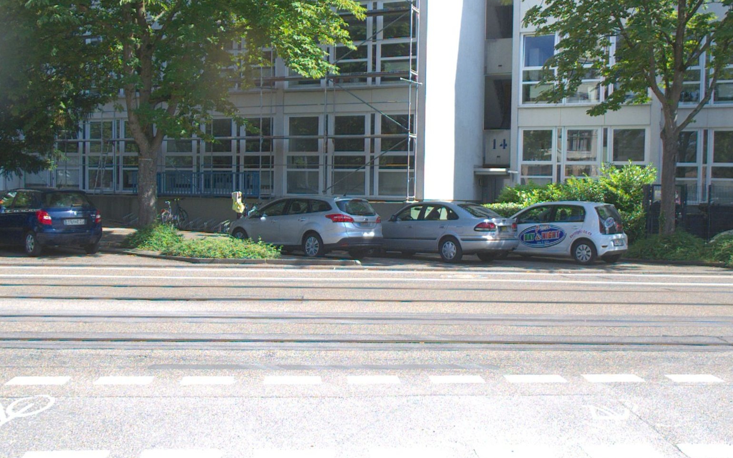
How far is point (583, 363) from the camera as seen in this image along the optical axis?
7313 mm

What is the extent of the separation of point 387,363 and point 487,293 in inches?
205

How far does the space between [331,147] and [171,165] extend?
7.23m

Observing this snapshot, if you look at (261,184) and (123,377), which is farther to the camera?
(261,184)

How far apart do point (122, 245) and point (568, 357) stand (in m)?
14.8

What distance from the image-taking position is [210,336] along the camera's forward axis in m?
8.23

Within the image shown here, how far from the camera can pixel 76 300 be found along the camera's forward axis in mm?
10803

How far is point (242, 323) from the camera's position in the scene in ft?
30.0

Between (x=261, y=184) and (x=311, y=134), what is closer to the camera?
(x=261, y=184)

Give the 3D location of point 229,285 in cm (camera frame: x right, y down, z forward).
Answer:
(-223, 87, 1252)

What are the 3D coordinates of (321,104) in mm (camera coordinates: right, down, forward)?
(-1639, -4292, 27661)

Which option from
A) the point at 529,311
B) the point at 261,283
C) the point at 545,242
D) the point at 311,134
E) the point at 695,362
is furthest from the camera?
the point at 311,134

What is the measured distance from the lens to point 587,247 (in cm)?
1833

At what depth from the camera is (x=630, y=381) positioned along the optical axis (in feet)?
21.8

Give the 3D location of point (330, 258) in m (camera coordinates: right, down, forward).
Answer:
(-0.81, 0.64, 17.17)

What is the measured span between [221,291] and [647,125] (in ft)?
75.4

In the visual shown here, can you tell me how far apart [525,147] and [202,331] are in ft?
88.1

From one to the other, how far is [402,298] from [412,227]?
25.6 feet

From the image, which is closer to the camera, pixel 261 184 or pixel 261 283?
pixel 261 283

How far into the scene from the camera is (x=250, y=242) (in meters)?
17.5

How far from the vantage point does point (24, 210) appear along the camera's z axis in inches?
695

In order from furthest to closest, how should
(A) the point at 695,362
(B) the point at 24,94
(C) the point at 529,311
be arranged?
(B) the point at 24,94
(C) the point at 529,311
(A) the point at 695,362

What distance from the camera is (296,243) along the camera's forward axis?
18431 mm
